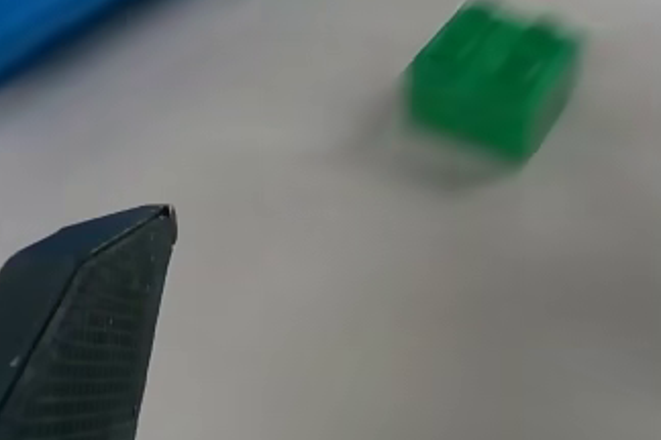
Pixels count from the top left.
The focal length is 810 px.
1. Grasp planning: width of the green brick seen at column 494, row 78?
3.7 centimeters
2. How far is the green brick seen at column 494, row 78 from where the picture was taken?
19.0 centimeters
